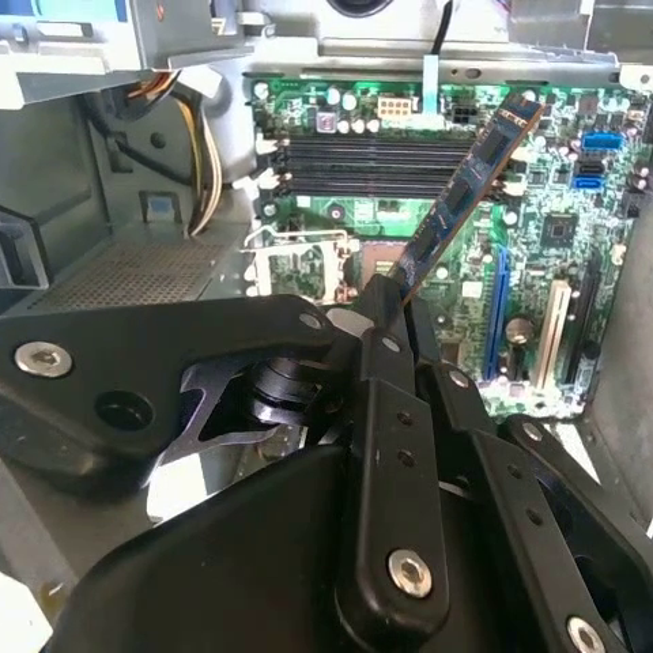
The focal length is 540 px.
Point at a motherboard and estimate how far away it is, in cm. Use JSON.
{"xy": [362, 155], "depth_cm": 32.9}
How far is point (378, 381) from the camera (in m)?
0.10
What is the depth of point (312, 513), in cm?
7.3
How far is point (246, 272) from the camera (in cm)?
34.6
